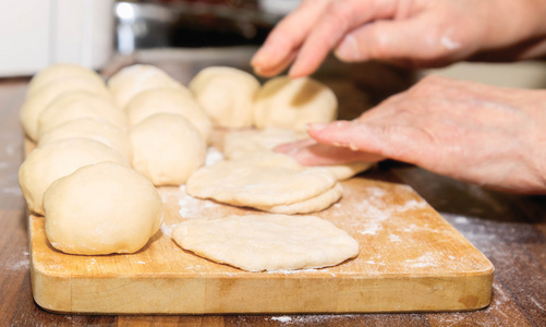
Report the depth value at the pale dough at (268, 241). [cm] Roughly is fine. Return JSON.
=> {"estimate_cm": 54}
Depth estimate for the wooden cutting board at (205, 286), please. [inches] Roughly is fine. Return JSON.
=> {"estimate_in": 20}
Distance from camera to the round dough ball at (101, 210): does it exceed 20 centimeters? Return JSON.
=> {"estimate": true}
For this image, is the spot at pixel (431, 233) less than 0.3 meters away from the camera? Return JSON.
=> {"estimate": false}
